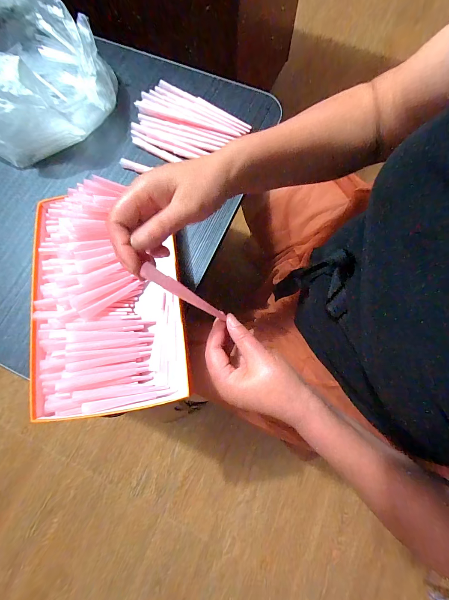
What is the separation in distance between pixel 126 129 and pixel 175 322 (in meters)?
0.36

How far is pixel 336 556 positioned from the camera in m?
0.75

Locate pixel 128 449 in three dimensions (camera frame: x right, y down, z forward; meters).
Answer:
(-0.291, 0.455, 0.807)

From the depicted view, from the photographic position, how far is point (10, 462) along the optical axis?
0.82m

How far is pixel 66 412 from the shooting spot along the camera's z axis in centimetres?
31.0

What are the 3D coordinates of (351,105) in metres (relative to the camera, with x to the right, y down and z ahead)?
(0.136, -0.207, 0.283)

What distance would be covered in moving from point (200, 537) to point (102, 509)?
297mm

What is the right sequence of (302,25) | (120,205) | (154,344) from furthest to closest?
(302,25) → (154,344) → (120,205)

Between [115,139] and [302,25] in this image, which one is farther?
[302,25]

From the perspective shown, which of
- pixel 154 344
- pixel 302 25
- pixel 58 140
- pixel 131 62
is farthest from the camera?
pixel 302 25

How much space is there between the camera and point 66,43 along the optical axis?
426 millimetres

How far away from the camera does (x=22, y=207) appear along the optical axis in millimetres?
427

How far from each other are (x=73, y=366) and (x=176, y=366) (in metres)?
0.12

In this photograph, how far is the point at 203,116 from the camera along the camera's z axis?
1.505 ft

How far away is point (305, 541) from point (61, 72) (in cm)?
121.1

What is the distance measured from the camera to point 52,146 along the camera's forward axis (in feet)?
1.43

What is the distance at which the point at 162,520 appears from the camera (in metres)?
0.77

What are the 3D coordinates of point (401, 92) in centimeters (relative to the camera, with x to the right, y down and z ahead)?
(17.2, -20.1, 25.7)

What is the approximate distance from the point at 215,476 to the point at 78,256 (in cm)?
74.4

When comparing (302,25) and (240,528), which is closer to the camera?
(240,528)

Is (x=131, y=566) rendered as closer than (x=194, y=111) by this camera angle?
No

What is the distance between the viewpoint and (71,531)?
0.77 meters

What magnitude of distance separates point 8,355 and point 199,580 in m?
0.83
